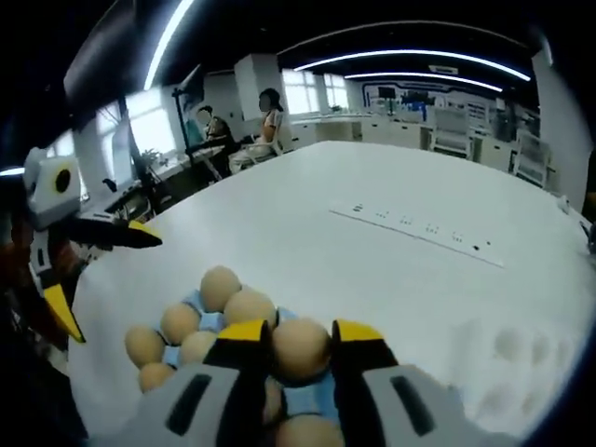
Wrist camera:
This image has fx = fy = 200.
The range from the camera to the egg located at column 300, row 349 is 0.096 metres.
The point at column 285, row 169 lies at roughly 0.573 metres from the camera.
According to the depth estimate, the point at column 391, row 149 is 0.655 metres from the camera.
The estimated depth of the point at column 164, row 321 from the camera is 0.123 metres.
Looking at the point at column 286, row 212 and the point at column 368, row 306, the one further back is the point at column 286, row 212.
